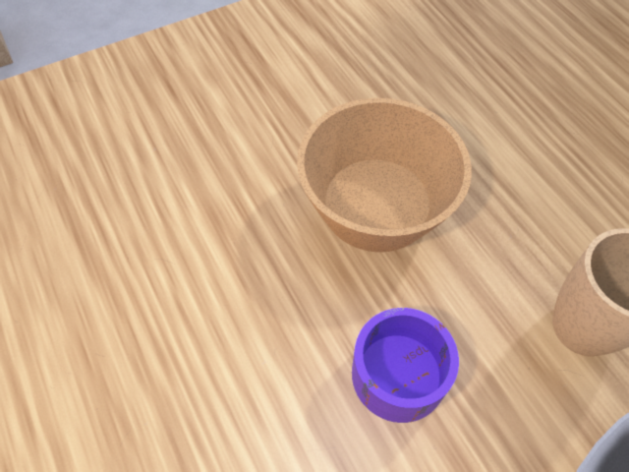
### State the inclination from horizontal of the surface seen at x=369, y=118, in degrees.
72

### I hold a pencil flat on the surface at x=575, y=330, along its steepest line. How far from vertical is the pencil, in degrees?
7

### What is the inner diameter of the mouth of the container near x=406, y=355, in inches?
1.7

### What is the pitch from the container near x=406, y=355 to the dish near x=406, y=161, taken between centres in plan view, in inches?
4.3

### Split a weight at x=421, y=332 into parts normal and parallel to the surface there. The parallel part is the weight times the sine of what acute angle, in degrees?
89

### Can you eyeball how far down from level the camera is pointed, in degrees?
59

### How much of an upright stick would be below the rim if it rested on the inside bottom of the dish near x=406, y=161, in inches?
1.5

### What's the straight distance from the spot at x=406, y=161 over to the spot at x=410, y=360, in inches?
5.2

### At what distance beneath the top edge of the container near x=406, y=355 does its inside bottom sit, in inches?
1.1

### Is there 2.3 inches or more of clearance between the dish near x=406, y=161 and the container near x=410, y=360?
no

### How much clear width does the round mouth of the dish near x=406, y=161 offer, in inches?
3.6

